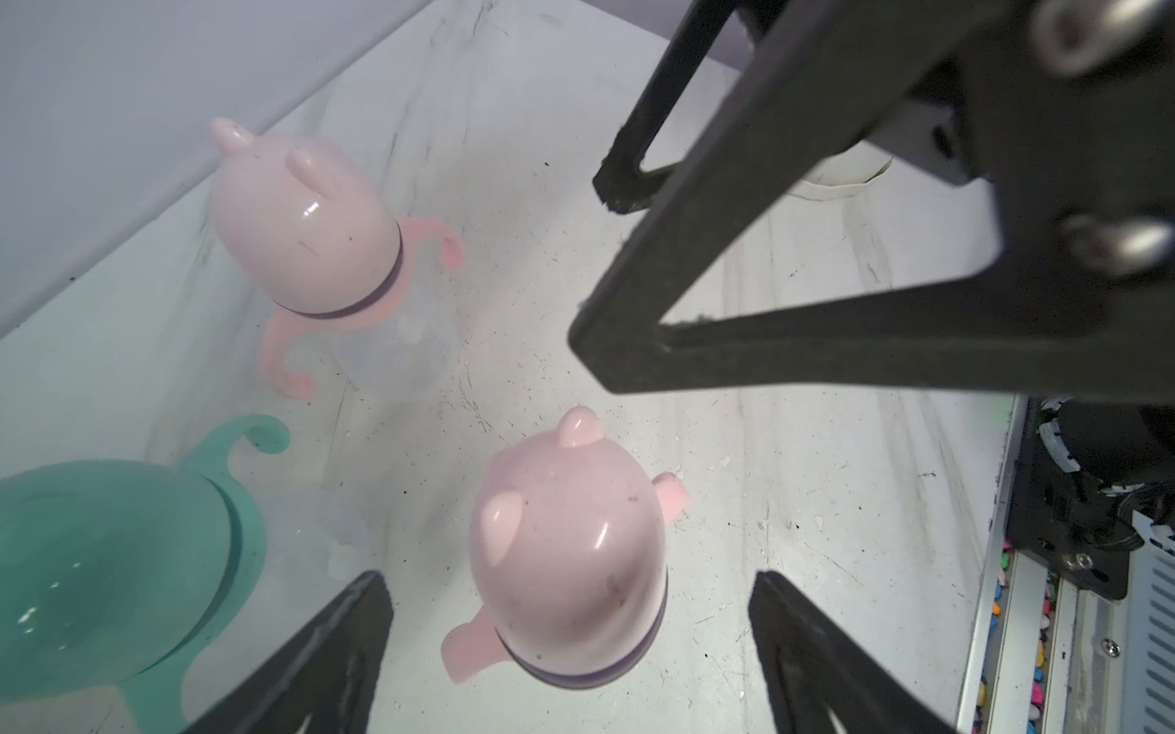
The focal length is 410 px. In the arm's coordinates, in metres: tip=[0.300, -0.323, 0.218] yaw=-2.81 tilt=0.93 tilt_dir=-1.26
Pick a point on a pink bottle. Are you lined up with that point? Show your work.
Pink bottle: pixel (573, 515)
Where the gripper would land if lowered vertically: (576, 593)
Error right in the image ≈ -0.001 m
Error up in the image ≈ 0.018 m
Image right, in the arm's axes = (cos(yaw), sin(yaw)) = (cos(-2.81), sin(-2.81)) = (-0.946, -0.326)
Image up, in the arm's axes = (-sin(yaw), cos(yaw)) = (0.326, -0.946)
Move = error right × image right + error up × image up = -0.001 × (-0.946, -0.326) + 0.018 × (0.326, -0.946) = (0.007, -0.017) m
New position = tip + move = (0.300, -0.323) + (0.007, -0.017) = (0.307, -0.340) m
Length of the move = √(0.007² + (-0.017)²) = 0.018 m
Lined up (within 0.02 m)? 0.018 < 0.02, so yes
